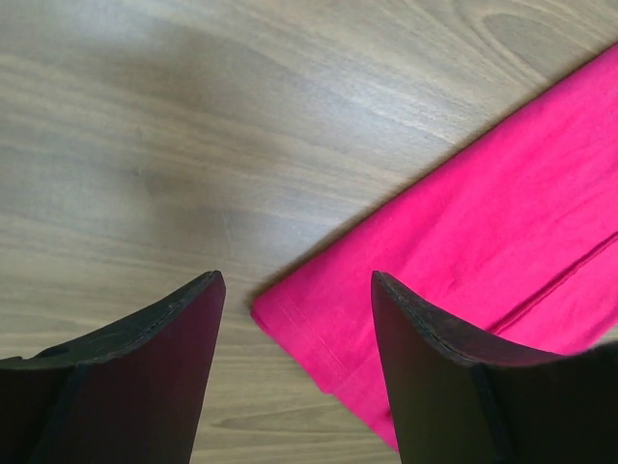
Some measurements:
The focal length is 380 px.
[request] Which one is less deep in the scene, the surface at (327, 285) or the surface at (54, 202)?
[reply] The surface at (54, 202).
[request] Could you estimate how far the surface at (375, 17) is from the camera? Use millimeters.
[reply] 182 mm.
[request] Between the surface at (55, 33) and the surface at (577, 277), what's closest to the camera?
[reply] The surface at (55, 33).
